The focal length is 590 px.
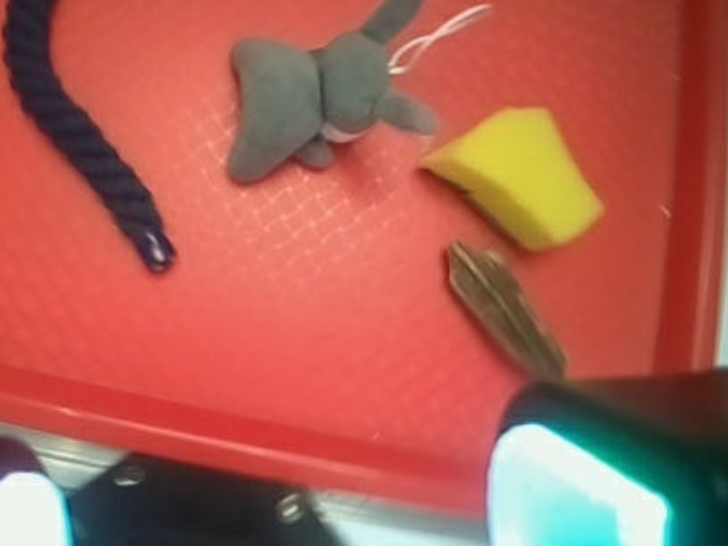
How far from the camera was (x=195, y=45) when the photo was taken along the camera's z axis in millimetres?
234

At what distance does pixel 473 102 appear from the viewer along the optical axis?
0.837 feet

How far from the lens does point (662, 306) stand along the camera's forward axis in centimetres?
26.0

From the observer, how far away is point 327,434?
0.746 feet

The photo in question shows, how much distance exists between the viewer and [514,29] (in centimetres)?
26.3

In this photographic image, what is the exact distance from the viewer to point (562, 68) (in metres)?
0.265

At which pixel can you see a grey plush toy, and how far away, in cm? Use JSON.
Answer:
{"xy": [314, 99], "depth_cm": 20.9}

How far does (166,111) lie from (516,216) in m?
0.145

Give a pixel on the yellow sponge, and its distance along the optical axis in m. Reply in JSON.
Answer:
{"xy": [520, 179], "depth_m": 0.229}

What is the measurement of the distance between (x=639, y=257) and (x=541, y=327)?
0.059 meters

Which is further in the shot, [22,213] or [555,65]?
[555,65]

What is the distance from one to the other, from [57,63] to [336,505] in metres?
0.208

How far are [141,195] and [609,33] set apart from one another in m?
0.217

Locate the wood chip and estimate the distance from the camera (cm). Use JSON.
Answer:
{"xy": [505, 307], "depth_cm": 23.4}

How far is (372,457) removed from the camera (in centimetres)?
22.3

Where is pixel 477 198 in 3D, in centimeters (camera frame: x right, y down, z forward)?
(4.5, -3.0, 24.2)

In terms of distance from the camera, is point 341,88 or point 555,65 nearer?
point 341,88

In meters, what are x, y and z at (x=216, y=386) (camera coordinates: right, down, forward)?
(-0.056, 0.044, 0.222)

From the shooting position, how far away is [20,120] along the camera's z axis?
216 millimetres

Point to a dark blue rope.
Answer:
(29, 54)
